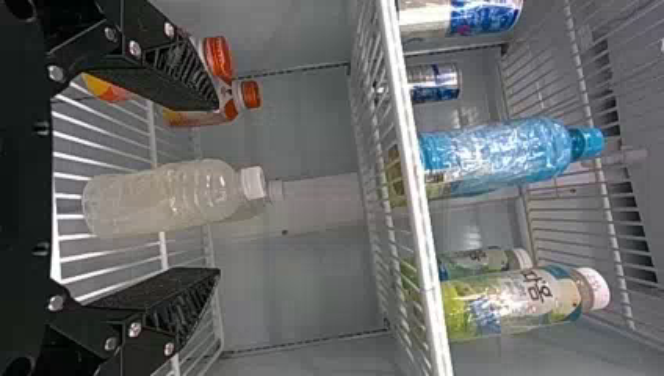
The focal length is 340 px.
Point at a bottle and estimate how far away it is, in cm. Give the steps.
Pixel: (179, 196)
Edge pixels: (83, 212), (264, 181)
Apparent span = sqrt((264 - 83)^2 + (212 - 181)^2) = 184 px
Actual span ≈ 15.5 cm
Distance = focal length * actual span / apparent span = 340 * 15.5 / 184 = 28.6 cm
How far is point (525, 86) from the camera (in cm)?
54.4
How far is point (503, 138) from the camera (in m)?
0.31
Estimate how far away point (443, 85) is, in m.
0.47
